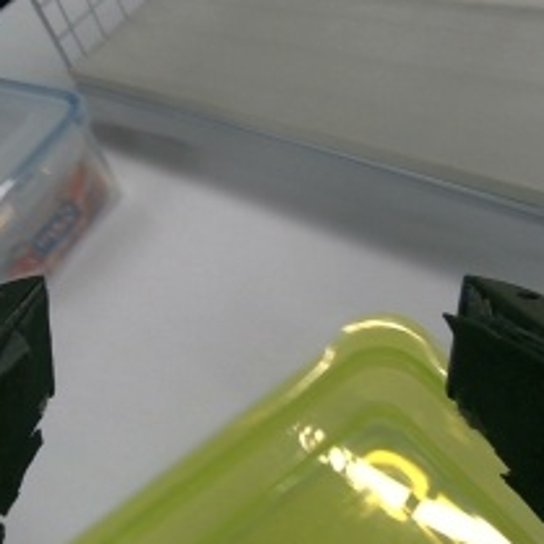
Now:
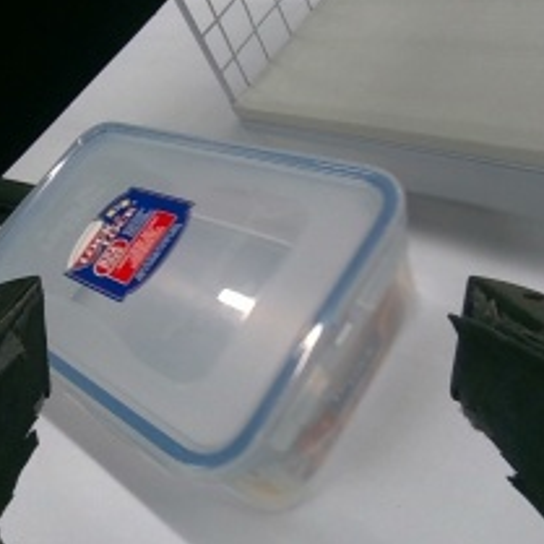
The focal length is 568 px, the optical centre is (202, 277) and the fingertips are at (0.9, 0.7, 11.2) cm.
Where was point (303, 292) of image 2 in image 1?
[8, 162]
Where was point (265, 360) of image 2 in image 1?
out of view
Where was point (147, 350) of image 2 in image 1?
out of view
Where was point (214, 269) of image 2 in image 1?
out of view
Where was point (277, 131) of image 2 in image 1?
[101, 94]
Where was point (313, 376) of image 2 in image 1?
[6, 211]
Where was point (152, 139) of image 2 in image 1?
out of view
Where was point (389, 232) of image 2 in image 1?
[69, 129]
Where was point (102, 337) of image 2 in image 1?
out of view
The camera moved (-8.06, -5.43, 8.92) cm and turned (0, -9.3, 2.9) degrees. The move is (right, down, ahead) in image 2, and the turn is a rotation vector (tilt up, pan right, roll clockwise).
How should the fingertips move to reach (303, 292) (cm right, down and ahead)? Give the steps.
Match in image 1: (8, 162)
Lens distortion: small
With the camera's turn undone = (8, 162) rotated by (0, 9.3, -2.9) degrees = (101, 174)
Disparity in x = 101 − 303 = -202 px
Pixels from centre = 101 − 202 = -101 px
Depth = (focal length × move right − pixels from centre × move ahead) ÷ disparity = (568 × (-8.06) − (-101) × 8.92) ÷ (-202) = (-4578.08 − (-900.92)) ÷ (-202) = -3677.16 ÷ (-202) = 18.2 cm
Right of the camera = (x − centre x) × depth ÷ focal length = (303 − 202) × 18.2 ÷ 568 = 3.2 cm
Down from the camera = (y − centre y) × depth ÷ focal length = (292 − 277) × 18.2 ÷ 568 = 0.5 cm
From the fingertips = (right, down, depth) − fingertips = (3.2, 0.5, 18.2) − (0.9, 0.7, 11.2) = (2.3, -0.2, 7.0) cm
Between the fingers? no
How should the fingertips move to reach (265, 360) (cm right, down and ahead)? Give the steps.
Match in image 1: out of view, so can't triangulate
Depth by eye ≈ 17.6 cm
Right of the camera = (x − centre x) × depth ÷ focal length = (265 − 202) × 17.6 ÷ 568 = 2.0 cm
Down from the camera = (y − centre y) × depth ÷ focal length = (360 − 277) × 17.6 ÷ 568 = 2.6 cm
From the fingertips = (right, down, depth) − fingertips = (2.0, 2.6, 17.6) − (0.9, 0.7, 11.2) = (1.1, 1.9, 6.4) cm
Between the fingers? no
